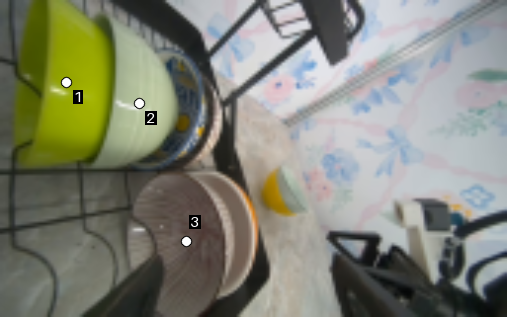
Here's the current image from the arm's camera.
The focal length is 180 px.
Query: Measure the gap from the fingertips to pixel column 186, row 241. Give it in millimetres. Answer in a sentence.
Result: The straight-line distance between the gripper tips and pixel column 186, row 241 is 106mm.
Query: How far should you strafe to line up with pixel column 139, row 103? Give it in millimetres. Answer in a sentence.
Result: The arm's lateral step to align the jaws with pixel column 139, row 103 is 74mm to the left.
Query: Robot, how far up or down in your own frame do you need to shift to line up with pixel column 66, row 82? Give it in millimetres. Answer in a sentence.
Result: In the wrist view, the vertical jog that puts the tool tip in line with pixel column 66, row 82 is 81mm up.
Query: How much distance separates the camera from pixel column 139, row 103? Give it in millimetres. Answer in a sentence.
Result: Seen from the camera, pixel column 139, row 103 lies at a depth of 120mm.
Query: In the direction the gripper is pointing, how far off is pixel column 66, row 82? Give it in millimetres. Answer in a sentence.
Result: The axial distance from the jaws to pixel column 66, row 82 is 37mm.
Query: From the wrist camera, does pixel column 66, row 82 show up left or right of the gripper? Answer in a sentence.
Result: With the gripper as reference, pixel column 66, row 82 sits to the left.
